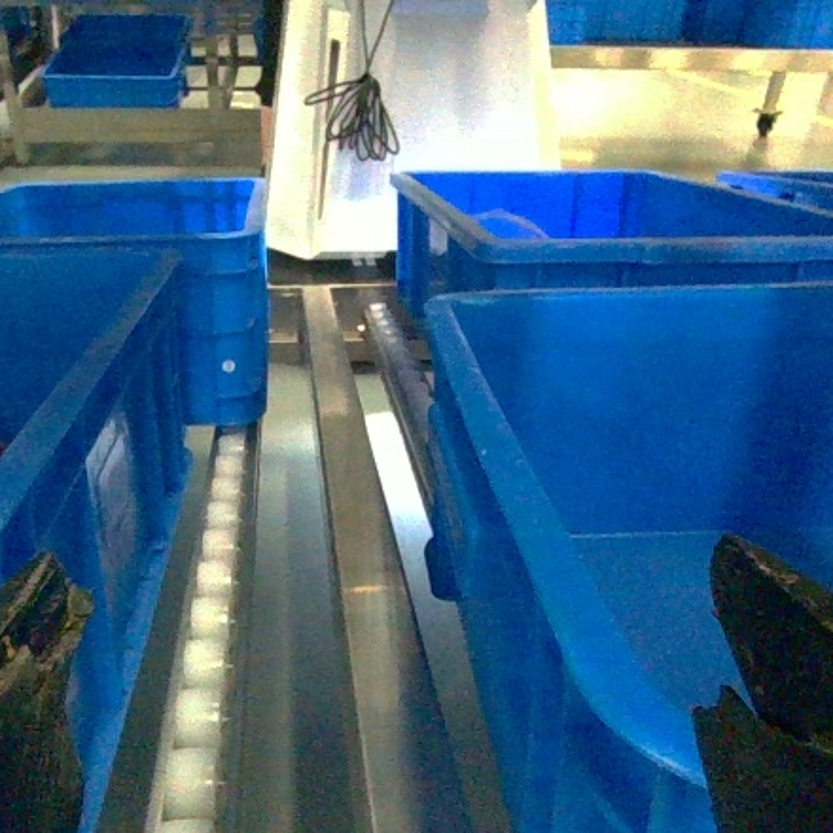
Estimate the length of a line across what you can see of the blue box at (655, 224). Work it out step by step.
True size: about 43.8 cm
Opposite edges: (399, 244), (831, 212)
Apparent size = sqrt((831 - 399)^2 + (244 - 212)^2) = 433 px
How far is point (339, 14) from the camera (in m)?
1.22
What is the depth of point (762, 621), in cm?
9.0
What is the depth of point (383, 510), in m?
0.50
